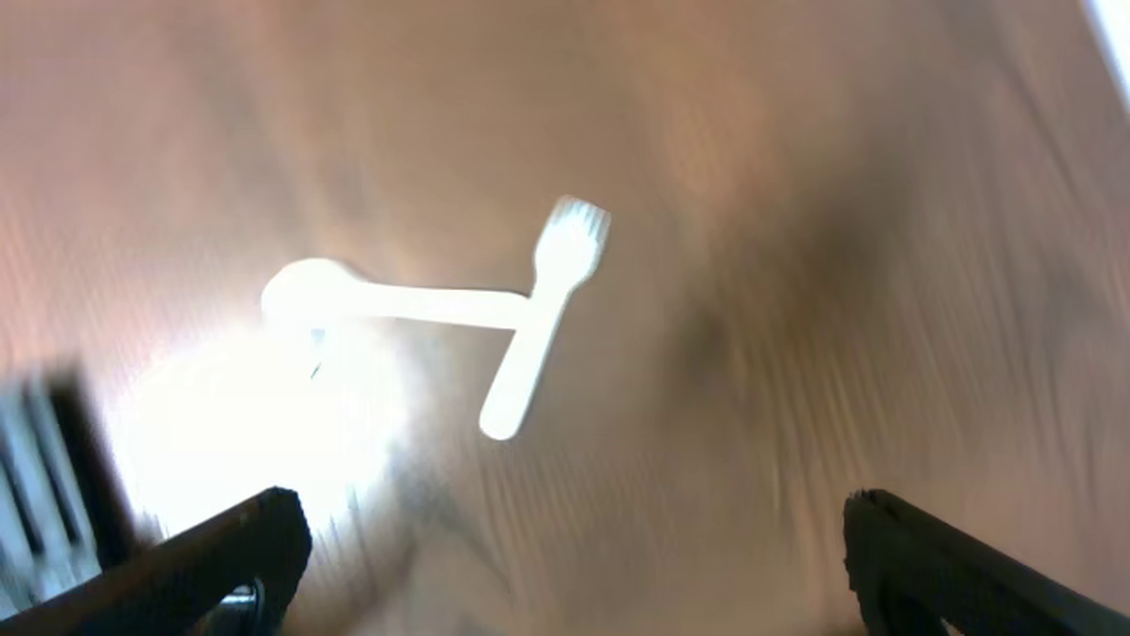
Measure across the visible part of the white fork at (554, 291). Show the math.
True span ≈ 15.9 cm
Endpoints: (506, 438), (584, 202)
Apparent span = sqrt((584 - 506)^2 + (438 - 202)^2) = 249 px
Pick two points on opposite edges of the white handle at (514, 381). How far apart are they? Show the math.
True span ≈ 9.9 cm
Endpoints: (493, 436), (552, 290)
Apparent span = sqrt((552 - 493)^2 + (436 - 290)^2) = 157 px
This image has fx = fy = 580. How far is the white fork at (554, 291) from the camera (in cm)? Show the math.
Depth = focal length * true span / apparent span = 580 * 15.9 / 249 = 37.0 cm
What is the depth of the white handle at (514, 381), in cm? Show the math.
Depth = focal length * true span / apparent span = 580 * 9.9 / 157 = 36.6 cm
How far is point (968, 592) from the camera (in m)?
0.065
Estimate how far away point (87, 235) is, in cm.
34.1
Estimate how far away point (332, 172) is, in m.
0.357
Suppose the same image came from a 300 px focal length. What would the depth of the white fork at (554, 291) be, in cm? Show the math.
Depth = focal length * true span / apparent span = 300 * 15.9 / 249 = 19.2 cm
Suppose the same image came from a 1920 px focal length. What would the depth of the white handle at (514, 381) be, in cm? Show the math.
Depth = focal length * true span / apparent span = 1920 * 9.9 / 157 = 121.1 cm
